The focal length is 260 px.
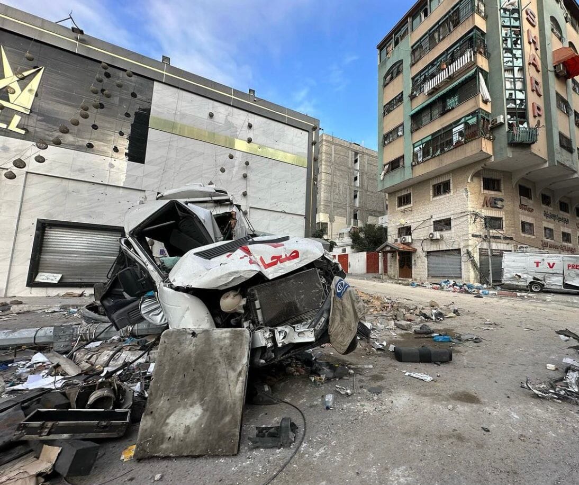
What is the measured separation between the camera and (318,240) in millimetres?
3568

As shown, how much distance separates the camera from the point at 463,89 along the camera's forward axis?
18.0 metres

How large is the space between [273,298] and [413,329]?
4470 millimetres

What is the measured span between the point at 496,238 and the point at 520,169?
5225 millimetres

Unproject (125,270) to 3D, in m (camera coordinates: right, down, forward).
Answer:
(-2.52, 0.43, 3.96)

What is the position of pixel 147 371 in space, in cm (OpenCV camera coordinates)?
(-183, 166, 334)

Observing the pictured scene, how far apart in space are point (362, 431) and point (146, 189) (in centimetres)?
1062

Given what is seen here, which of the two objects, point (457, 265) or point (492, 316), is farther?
point (457, 265)

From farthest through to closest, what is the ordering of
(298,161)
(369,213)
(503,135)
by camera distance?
1. (369,213)
2. (503,135)
3. (298,161)

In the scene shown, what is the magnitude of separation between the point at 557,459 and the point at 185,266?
3.28 meters

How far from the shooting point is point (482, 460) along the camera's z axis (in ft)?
6.04

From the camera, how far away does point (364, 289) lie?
14.1 metres

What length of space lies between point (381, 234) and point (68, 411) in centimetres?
3087

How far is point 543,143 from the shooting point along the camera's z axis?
57.0 feet

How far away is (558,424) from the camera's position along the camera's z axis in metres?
2.28

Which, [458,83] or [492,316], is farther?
[458,83]

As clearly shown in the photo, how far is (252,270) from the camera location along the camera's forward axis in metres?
2.51

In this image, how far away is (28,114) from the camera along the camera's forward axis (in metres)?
8.73

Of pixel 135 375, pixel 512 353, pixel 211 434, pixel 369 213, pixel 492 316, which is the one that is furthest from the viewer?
pixel 369 213

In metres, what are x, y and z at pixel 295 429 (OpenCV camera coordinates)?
(0.05, 1.63, 2.25)

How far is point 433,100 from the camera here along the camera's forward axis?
19719 millimetres

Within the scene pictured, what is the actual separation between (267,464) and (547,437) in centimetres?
226

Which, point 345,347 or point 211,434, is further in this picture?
point 345,347
